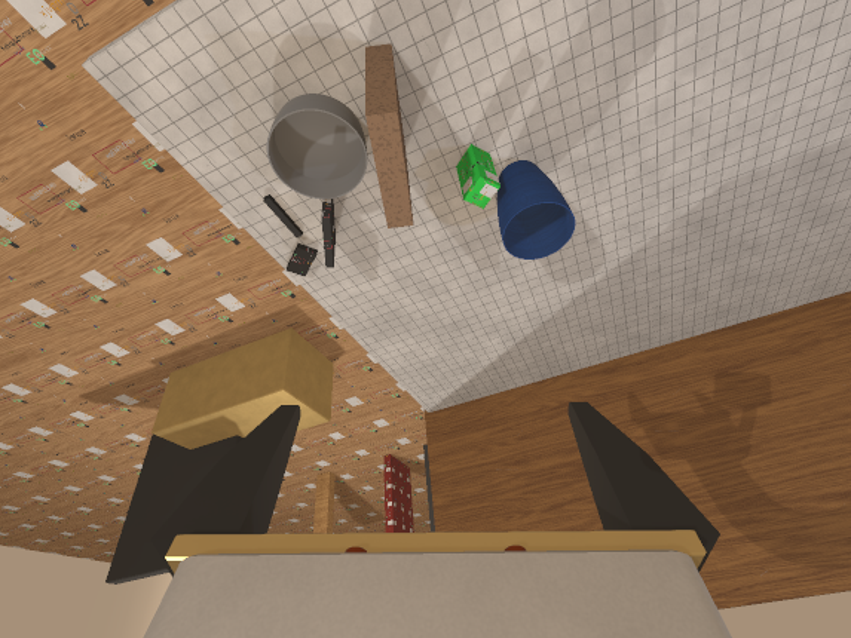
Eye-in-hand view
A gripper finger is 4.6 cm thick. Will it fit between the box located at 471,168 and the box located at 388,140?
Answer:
yep
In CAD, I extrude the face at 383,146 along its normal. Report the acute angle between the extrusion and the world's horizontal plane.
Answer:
90 degrees
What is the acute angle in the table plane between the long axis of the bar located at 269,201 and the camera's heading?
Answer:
20 degrees
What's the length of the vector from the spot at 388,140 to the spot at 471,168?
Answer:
18.8 cm
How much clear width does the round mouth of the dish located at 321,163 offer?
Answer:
11.6 cm
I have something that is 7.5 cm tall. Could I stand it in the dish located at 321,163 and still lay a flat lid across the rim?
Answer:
nope
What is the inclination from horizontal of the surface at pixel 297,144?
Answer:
0 degrees
